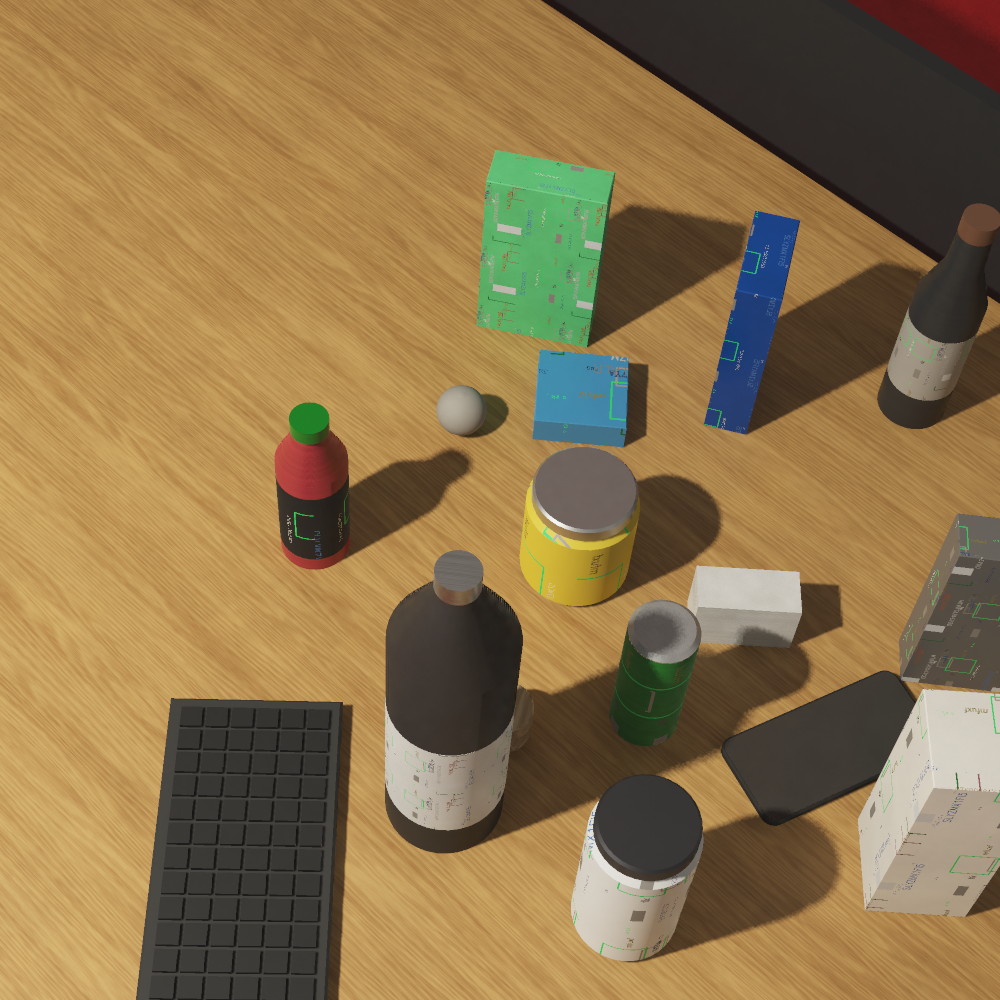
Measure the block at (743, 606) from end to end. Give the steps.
Physical size: about 8.7 cm
Opposite edges: (688, 603), (801, 610)
Apparent size = sqrt((801 - 688)^2 + (610 - 603)^2) = 113 px
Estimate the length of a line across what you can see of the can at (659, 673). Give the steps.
Physical size: about 5.2 cm
Opposite edges: (619, 664), (688, 681)
Apparent size = sqrt((688 - 619)^2 + (681 - 664)^2) = 71 px
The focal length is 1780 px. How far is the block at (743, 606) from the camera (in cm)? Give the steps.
Distance from the camera = focal length * physical size / apparent size = 1780 * 8.7 / 113 = 137.0 cm
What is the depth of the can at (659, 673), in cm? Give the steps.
Distance from the camera = focal length * physical size / apparent size = 1780 * 5.2 / 71 = 130.4 cm
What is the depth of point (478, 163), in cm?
172.1
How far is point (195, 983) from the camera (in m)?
1.221
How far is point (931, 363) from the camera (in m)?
1.488
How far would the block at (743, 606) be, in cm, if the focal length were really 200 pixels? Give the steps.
Distance from the camera = focal length * physical size / apparent size = 200 * 8.7 / 113 = 15.4 cm
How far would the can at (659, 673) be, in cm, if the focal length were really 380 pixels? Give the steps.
Distance from the camera = focal length * physical size / apparent size = 380 * 5.2 / 71 = 27.8 cm
